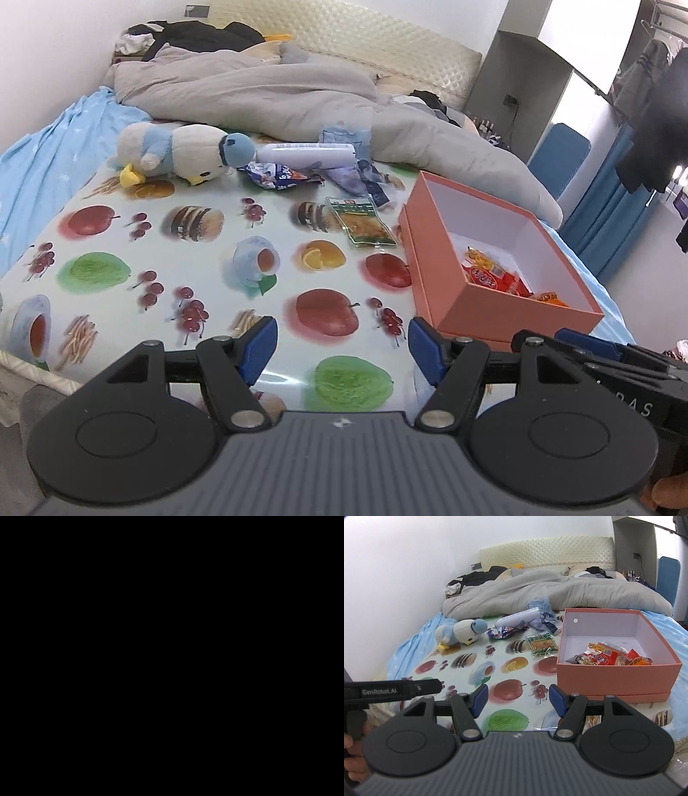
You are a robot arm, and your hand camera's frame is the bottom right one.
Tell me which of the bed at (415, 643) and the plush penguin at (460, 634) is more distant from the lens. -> bed
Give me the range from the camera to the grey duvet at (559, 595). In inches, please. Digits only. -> 32.3
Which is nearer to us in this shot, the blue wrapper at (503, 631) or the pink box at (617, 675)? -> pink box
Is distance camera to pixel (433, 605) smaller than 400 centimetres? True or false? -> true
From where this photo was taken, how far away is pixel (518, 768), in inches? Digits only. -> 1.6
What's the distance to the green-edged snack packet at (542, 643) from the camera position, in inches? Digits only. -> 24.0
